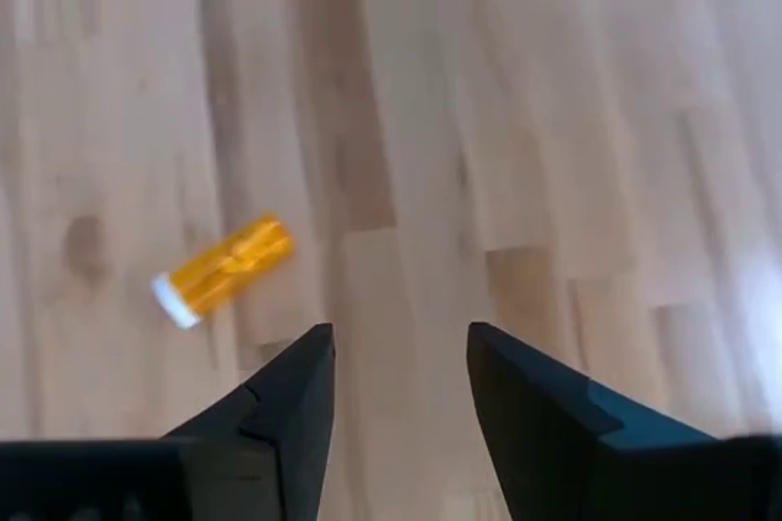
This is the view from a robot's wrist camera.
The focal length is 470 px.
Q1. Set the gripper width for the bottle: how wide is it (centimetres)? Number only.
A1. 2.4

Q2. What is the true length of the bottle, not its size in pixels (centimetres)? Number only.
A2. 6.5

